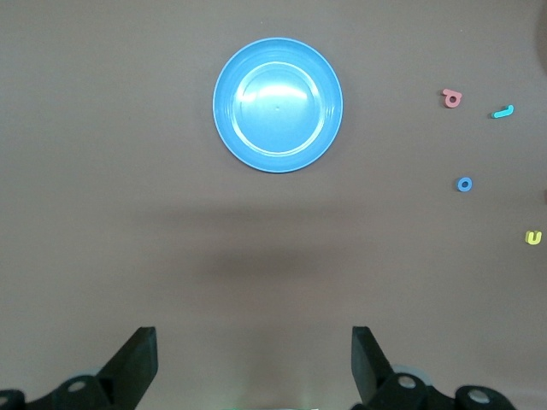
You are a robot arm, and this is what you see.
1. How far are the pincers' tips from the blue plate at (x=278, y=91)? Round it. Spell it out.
forty-three centimetres
